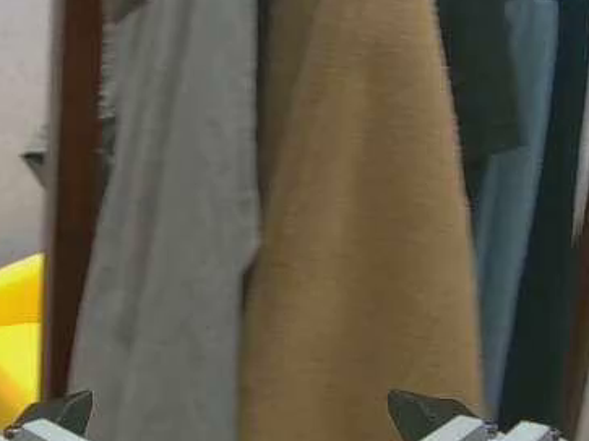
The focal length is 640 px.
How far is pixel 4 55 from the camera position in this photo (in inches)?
77.25

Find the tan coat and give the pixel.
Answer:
(362, 182)

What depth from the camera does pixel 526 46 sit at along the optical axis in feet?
1.694

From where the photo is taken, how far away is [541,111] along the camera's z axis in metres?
0.527

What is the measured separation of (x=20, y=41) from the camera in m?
1.993

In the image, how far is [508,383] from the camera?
22.66 inches
